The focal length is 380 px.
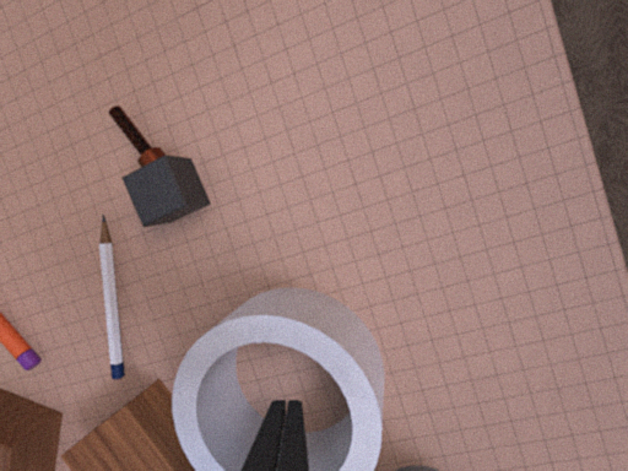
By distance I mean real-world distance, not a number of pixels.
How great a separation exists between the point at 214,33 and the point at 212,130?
0.051 m

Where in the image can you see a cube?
(166, 190)

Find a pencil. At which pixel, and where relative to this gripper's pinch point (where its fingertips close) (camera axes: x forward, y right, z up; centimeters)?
(111, 302), offset (6.2, -11.3, 3.7)

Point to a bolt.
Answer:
(135, 136)

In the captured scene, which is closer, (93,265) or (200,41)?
(200,41)

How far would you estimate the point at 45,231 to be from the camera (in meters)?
0.248

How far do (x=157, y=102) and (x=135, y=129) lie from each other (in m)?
0.020

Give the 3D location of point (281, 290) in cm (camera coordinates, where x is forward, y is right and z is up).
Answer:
(21.6, -1.8, -3.1)

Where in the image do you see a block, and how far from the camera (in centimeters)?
(27, 434), 23.9 centimeters

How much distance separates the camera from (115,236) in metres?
0.238

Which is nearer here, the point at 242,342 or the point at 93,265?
the point at 242,342

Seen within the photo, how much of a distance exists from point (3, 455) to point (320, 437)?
0.189 metres

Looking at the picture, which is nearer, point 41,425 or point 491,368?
point 491,368

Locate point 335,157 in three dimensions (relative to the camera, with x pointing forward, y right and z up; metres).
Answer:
(0.205, 0.011, 0.041)

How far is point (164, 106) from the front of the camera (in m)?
0.221

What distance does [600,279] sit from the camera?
18.6cm

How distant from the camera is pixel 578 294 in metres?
0.189

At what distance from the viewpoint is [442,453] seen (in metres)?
0.213

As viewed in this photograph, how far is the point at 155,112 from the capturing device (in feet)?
0.730

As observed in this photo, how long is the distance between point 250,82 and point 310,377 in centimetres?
16.9

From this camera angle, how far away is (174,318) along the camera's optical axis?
237 millimetres
